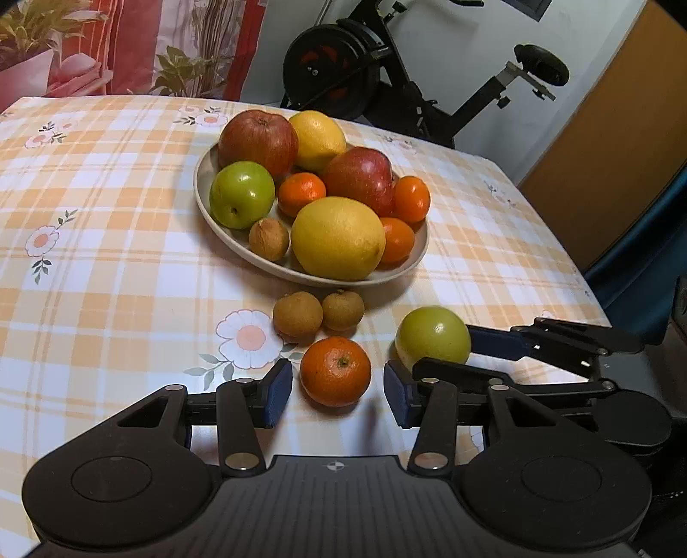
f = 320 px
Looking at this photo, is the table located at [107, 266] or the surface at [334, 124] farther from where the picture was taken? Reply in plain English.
For the table located at [107, 266] versus the surface at [334, 124], the deeper object is the surface at [334, 124].

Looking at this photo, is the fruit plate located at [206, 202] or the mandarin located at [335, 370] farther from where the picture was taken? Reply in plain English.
For the fruit plate located at [206, 202] versus the mandarin located at [335, 370], the deeper object is the fruit plate.

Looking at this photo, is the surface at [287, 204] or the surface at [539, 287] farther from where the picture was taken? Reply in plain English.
For the surface at [287, 204] versus the surface at [539, 287], the deeper object is the surface at [539, 287].

